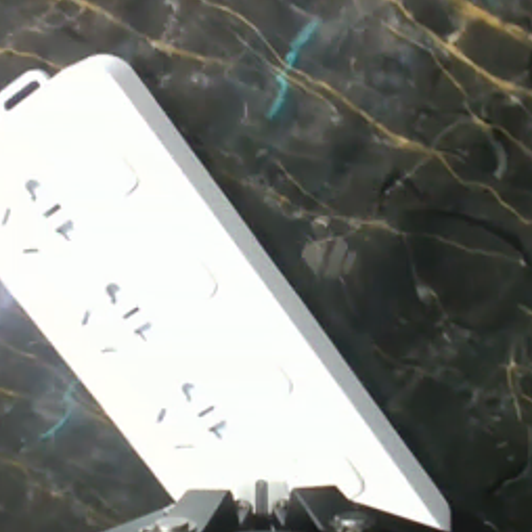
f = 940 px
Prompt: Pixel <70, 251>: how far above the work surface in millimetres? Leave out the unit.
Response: 31

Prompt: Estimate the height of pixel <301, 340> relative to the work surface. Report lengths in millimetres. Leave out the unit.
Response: 26

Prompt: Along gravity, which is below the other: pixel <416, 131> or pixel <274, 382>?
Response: pixel <416, 131>

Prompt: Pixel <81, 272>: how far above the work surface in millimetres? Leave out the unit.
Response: 30

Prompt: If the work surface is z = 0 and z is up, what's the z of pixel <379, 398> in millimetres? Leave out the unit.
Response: 0

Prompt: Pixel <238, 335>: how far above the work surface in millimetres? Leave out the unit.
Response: 28

